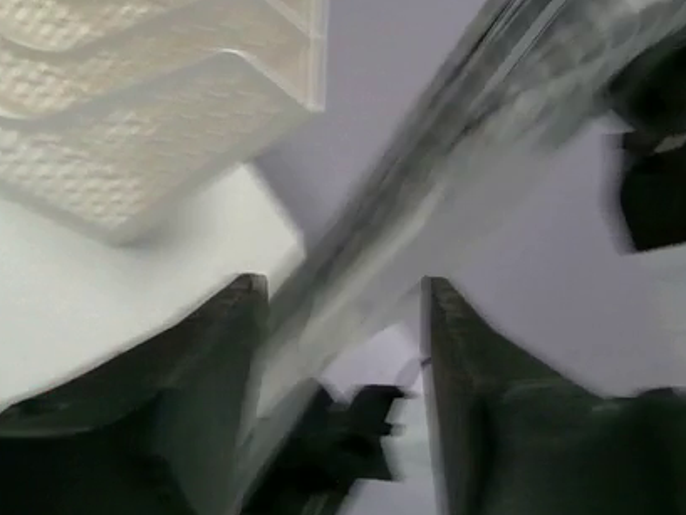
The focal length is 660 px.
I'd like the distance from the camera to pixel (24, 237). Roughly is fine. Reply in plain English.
It's roughly 580 millimetres from the lens.
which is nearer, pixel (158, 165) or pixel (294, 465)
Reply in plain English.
Pretty sure it's pixel (158, 165).
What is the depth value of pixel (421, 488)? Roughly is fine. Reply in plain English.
Pixel (421, 488) sits about 860 millimetres away.
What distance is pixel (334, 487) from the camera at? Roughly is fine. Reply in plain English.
About 710 millimetres from the camera.
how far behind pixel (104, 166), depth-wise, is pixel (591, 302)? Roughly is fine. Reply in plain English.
274 millimetres, approximately.
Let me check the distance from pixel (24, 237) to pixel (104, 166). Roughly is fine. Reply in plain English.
Just about 104 millimetres.
